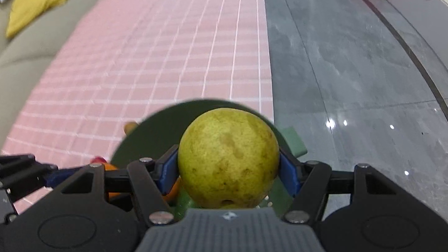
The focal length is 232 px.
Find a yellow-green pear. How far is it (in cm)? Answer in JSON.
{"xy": [228, 161], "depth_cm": 10.8}
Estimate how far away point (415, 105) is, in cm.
77.0
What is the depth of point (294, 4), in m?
1.404
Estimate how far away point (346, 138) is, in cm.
74.0
